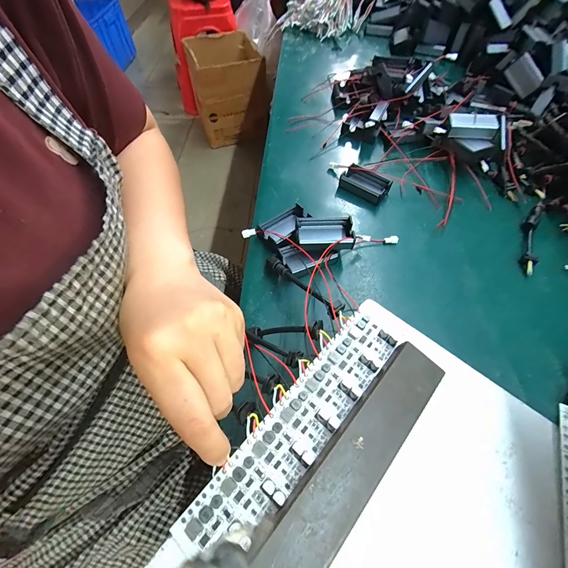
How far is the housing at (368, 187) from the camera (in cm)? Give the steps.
Endpoints: (342, 173), (387, 194)
Actual span ≈ 5.7 cm
Span in pixels = √((387 − 342)² + (194 − 173)²) = 50 px
Focal length ≈ 290 px
Depth = focal length × actual span / span in pixels = 290 × 5.7 / 50 = 33.1 cm
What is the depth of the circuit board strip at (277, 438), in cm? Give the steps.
Endpoints: (383, 329), (189, 554)
Actual span ≈ 17.9 cm
Span in pixels = √((383 − 189)² + (554 − 329)²) = 297 px
Depth = focal length × actual span / span in pixels = 290 × 17.9 / 297 = 17.5 cm
